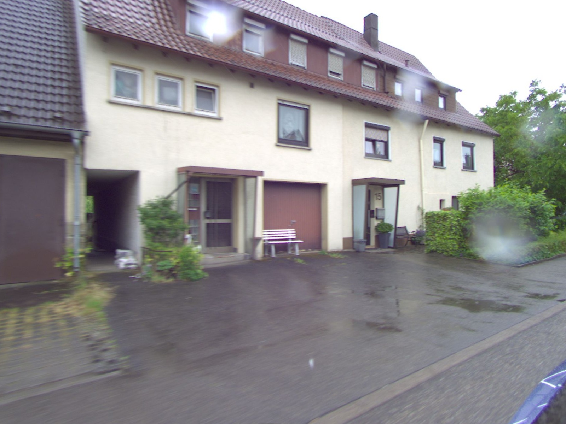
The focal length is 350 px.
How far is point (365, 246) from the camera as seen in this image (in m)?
11.6

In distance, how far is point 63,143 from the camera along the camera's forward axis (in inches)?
295

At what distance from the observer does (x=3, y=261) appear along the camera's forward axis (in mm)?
6903

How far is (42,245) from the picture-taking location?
23.8 ft

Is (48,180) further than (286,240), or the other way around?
(286,240)

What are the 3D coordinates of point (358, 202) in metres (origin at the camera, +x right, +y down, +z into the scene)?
(2.59, -0.31, 12.16)

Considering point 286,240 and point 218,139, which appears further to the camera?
point 286,240

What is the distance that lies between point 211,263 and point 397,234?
308 inches

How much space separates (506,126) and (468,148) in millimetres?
6808

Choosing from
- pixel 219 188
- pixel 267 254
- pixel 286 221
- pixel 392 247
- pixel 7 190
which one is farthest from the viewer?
pixel 392 247

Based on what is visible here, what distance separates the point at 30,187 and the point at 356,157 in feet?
31.5

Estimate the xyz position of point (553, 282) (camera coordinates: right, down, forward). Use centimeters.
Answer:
(564, 142, 756)

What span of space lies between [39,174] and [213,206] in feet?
13.2

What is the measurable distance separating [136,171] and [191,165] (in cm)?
139

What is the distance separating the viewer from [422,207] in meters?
14.5

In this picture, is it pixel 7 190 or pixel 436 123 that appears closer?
pixel 7 190

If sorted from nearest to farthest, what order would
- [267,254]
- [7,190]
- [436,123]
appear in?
[7,190] → [267,254] → [436,123]

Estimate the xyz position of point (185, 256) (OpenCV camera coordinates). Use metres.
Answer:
(-2.03, 0.90, 7.26)

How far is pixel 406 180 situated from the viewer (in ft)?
46.1

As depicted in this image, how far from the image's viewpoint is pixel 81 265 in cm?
862

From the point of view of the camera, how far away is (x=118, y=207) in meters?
10.8

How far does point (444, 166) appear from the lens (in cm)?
1546

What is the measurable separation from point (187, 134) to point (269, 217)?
3.39 meters
